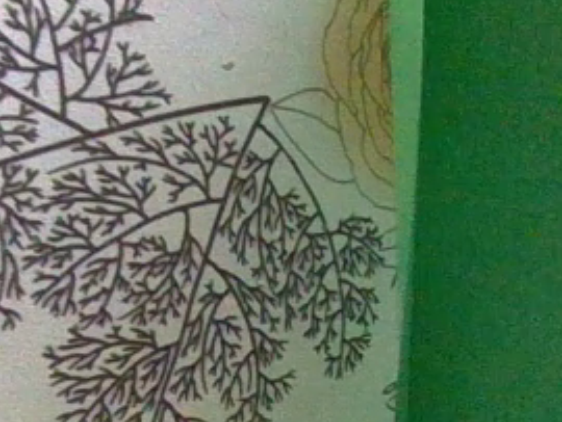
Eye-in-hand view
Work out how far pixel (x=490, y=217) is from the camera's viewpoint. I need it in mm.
114 mm
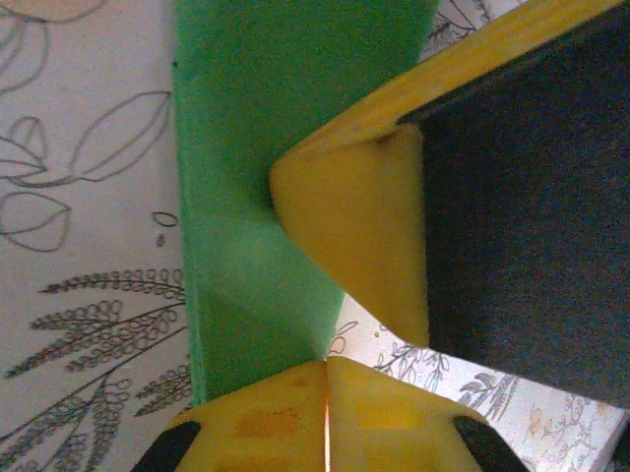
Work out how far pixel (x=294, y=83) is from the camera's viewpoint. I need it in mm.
80 mm
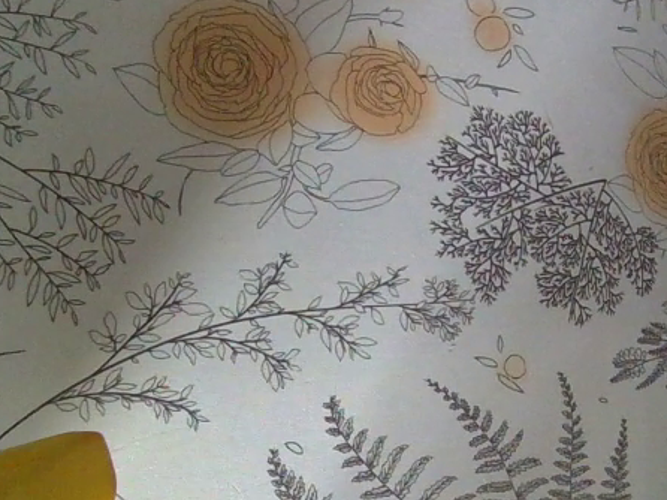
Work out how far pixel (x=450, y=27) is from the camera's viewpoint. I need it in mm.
173 mm
